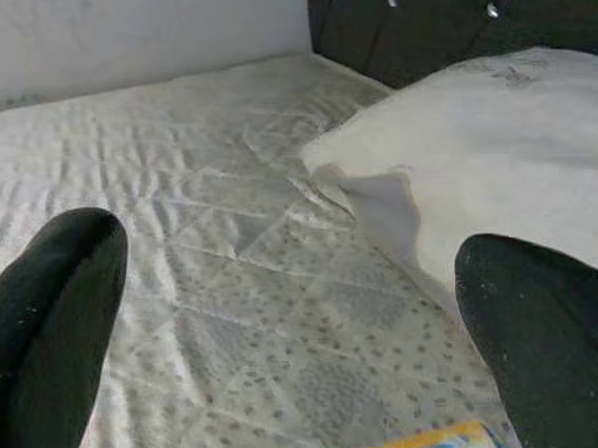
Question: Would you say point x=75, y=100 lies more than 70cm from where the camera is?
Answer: Yes

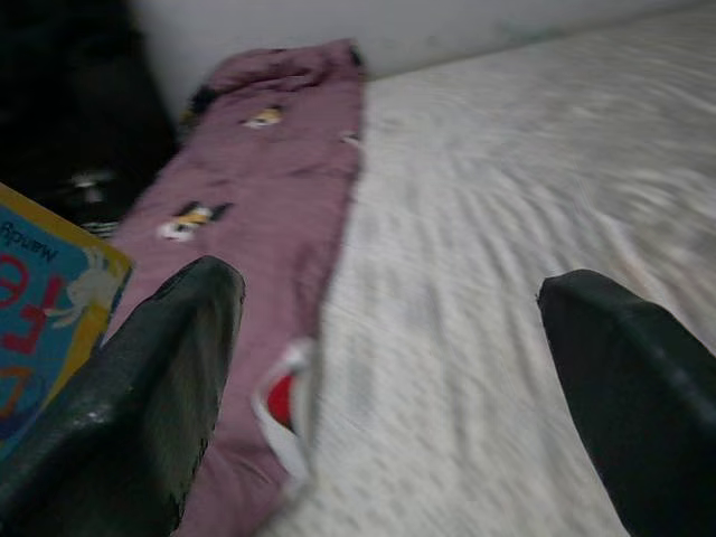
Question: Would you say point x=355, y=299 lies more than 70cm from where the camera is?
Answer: No

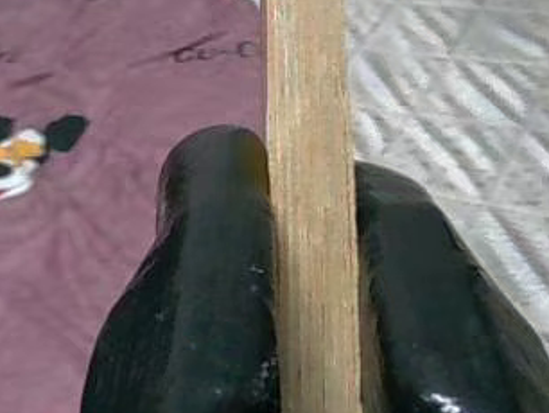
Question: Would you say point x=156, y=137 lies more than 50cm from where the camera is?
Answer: Yes

